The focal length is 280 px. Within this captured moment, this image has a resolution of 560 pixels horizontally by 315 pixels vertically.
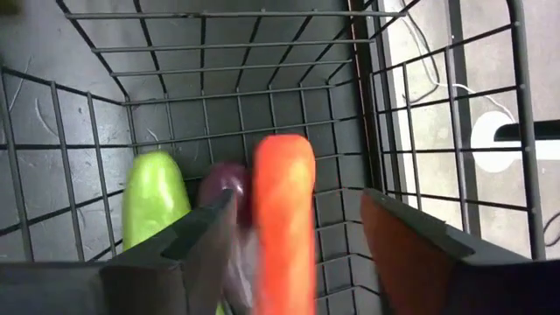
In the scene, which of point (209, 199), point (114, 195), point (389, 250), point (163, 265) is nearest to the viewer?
point (163, 265)

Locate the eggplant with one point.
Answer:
(224,184)

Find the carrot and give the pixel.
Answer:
(283, 220)

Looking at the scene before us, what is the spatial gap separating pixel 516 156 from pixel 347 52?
1.742m

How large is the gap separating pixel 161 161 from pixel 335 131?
0.455 ft

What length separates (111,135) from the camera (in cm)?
19.2

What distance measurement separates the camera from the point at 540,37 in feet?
5.000

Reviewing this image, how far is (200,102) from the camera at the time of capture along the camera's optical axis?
0.684 ft

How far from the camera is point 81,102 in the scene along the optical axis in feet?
0.612

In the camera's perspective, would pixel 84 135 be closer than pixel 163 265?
No

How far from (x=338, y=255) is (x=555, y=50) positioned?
2087 mm

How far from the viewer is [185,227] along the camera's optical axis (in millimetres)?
73

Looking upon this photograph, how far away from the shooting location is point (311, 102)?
0.232m

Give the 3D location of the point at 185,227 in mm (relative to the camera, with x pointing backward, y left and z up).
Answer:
(-73, 24, -19)

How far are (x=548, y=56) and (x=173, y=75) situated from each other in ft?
6.899

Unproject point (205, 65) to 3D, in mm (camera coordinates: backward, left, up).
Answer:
(-209, 54, 67)

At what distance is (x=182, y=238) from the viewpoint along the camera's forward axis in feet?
0.220

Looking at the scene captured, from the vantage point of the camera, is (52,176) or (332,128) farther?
(332,128)

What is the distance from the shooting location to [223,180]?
6.89 inches
